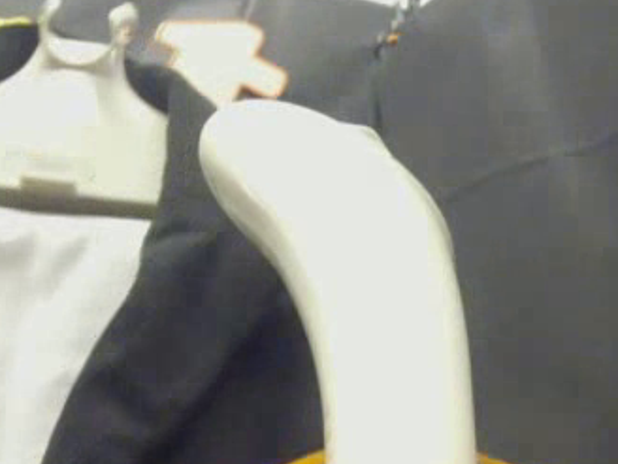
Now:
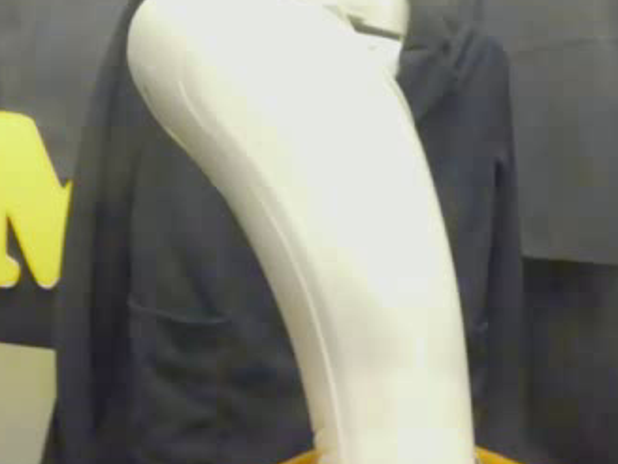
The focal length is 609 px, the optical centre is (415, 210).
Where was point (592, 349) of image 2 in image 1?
out of view
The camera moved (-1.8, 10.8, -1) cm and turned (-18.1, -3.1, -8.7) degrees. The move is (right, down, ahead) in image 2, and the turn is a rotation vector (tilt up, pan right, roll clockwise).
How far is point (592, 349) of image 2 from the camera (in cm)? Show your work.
Same point in image 1: out of view, so can't triangulate
Estimated depth ≈ 56.2 cm
